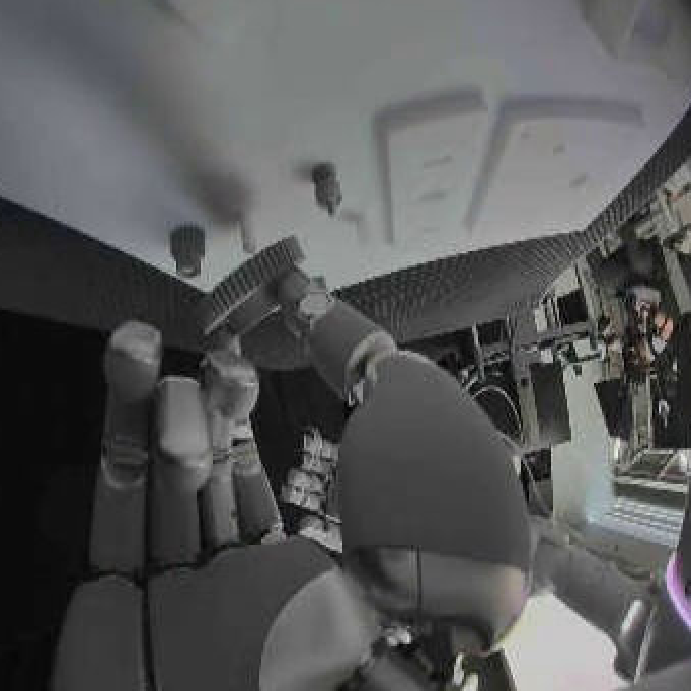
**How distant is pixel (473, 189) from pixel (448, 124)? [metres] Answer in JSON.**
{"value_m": 0.062}

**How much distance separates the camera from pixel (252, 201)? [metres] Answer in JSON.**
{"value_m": 0.143}

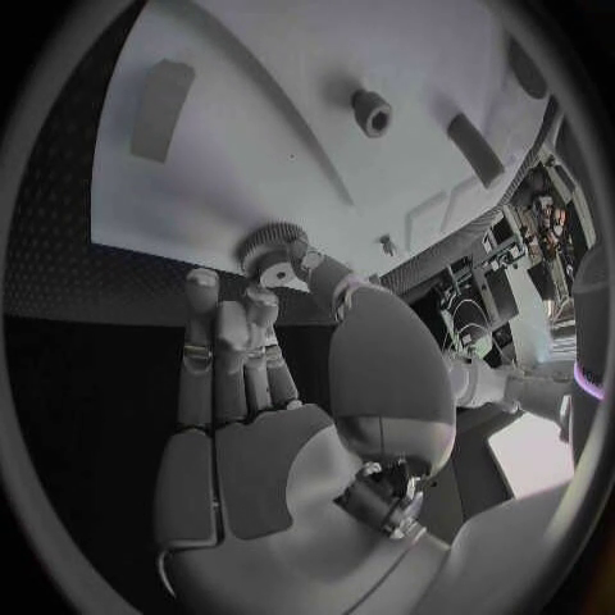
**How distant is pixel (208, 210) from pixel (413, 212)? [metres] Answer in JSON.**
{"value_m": 0.191}

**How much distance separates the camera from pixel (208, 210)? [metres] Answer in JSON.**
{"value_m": 0.089}

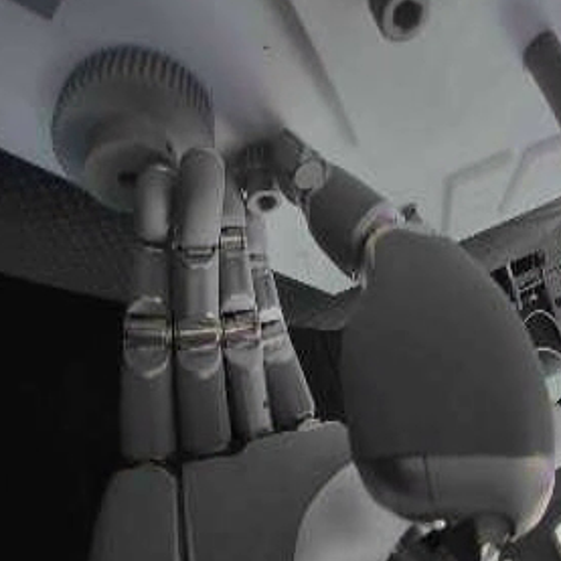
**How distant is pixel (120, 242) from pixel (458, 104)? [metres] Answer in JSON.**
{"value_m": 0.202}

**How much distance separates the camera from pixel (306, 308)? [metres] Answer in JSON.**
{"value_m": 0.446}

